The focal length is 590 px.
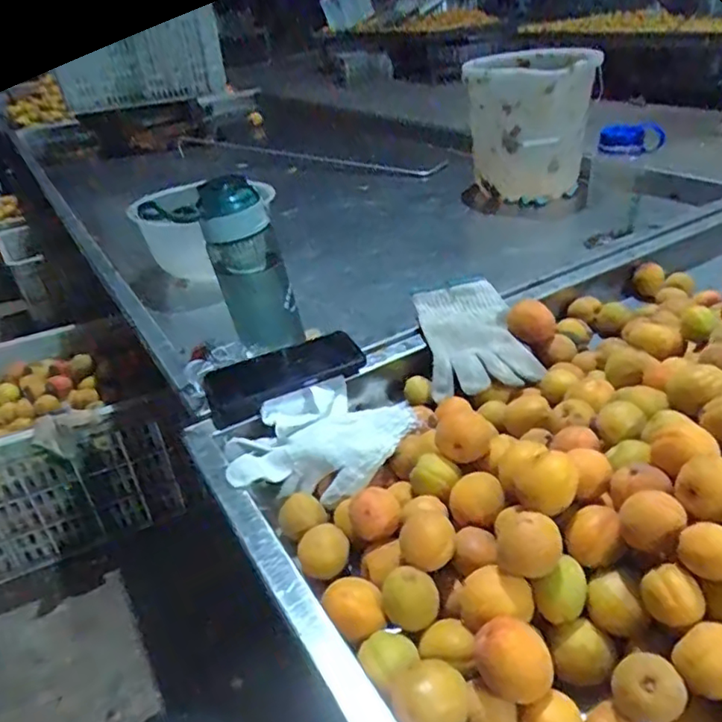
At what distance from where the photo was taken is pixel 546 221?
1201 millimetres

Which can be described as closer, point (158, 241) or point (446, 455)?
point (446, 455)

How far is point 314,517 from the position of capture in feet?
1.763

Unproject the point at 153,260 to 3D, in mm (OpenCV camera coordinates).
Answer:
(-430, -208, 1219)

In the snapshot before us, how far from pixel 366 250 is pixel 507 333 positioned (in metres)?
0.437

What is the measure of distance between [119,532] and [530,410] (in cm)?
87.3

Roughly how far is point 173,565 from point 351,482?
0.797 meters

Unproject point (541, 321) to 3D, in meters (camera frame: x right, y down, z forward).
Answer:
(0.211, -0.047, 0.690)

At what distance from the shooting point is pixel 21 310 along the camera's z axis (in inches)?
81.99

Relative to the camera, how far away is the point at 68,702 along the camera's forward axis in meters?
0.876

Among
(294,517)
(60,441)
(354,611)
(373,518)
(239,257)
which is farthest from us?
(60,441)

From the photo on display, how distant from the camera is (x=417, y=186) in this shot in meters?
1.261

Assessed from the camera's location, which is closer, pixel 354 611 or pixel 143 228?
pixel 354 611

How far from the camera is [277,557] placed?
45.4 cm

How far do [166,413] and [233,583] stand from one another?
0.340m

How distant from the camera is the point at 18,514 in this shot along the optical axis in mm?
1035

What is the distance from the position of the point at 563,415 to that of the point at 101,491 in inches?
34.27

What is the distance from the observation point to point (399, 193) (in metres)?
1.247

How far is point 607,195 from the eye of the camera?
102.8 centimetres

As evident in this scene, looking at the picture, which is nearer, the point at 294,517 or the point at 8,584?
the point at 294,517

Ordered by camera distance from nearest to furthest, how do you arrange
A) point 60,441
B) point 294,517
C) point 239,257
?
point 294,517 → point 239,257 → point 60,441

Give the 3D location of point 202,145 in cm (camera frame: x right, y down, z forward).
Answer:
(-47.3, -64.4, 175.6)

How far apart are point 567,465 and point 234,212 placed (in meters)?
0.431
